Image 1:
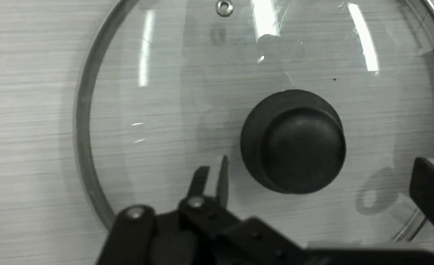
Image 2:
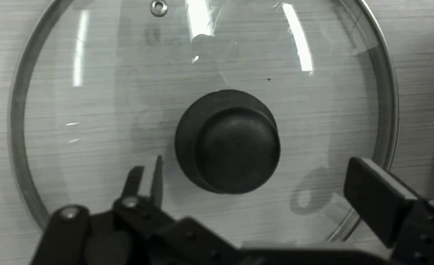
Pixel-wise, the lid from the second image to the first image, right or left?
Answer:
right
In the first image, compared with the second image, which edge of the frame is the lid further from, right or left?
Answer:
left
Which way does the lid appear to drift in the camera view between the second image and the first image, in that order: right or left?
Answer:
right
